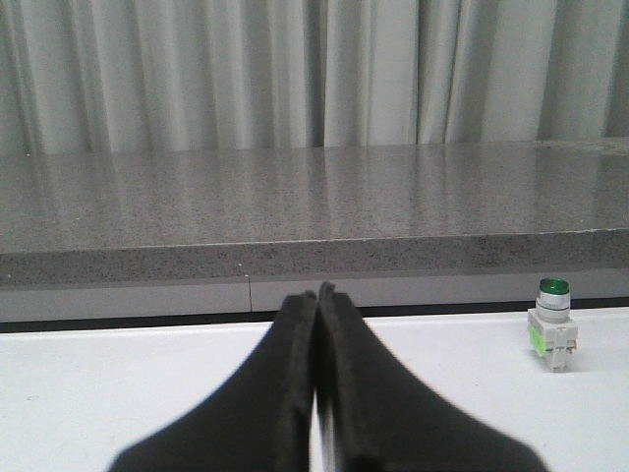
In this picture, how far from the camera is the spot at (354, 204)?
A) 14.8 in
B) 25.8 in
B)

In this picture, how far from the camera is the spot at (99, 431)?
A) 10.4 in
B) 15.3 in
B)

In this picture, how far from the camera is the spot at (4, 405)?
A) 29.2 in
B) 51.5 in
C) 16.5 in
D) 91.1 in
C)

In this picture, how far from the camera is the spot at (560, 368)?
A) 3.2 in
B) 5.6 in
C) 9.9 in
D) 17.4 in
D)

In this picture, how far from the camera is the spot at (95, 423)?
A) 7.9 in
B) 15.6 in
B)

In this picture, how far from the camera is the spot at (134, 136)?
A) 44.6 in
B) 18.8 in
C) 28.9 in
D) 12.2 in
A)

